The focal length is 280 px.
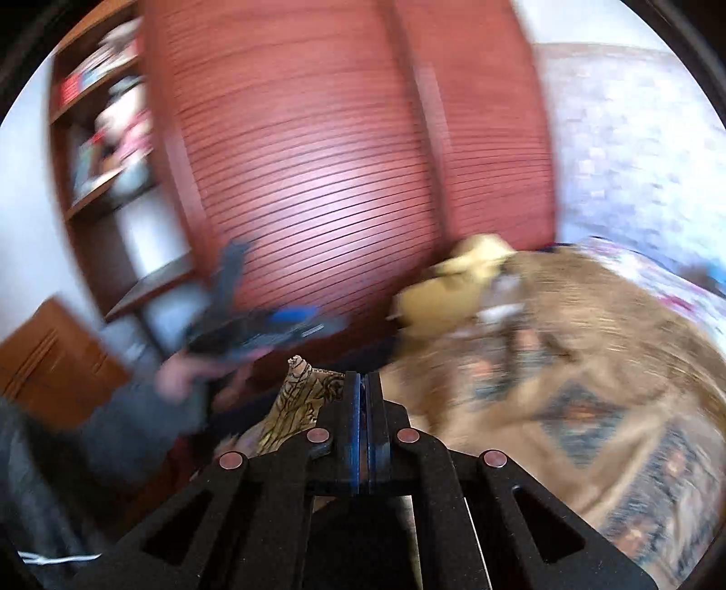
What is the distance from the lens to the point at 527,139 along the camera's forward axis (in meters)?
0.862

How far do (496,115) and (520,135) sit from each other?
16.4 centimetres

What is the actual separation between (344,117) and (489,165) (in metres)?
0.537

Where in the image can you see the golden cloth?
(300,400)

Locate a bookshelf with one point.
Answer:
[105, 136]

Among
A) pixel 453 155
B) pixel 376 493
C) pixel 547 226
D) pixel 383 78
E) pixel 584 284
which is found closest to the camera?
pixel 376 493

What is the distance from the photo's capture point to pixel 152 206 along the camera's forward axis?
0.757 metres

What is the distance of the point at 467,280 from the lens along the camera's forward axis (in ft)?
2.263

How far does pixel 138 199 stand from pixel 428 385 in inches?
42.79

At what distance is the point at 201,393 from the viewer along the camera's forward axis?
0.957 ft

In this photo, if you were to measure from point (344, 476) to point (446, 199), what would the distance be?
893 mm

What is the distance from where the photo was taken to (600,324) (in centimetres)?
30.1

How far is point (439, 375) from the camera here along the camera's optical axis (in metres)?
0.312

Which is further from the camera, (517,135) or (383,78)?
(517,135)

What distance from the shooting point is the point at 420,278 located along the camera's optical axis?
932 millimetres

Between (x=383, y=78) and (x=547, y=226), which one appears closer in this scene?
(x=383, y=78)

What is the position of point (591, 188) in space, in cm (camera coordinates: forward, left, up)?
(131.4, -154.5, 80.2)

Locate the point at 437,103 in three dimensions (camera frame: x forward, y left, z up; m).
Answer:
(0.681, -0.228, 0.626)

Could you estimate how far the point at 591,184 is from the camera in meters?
1.301
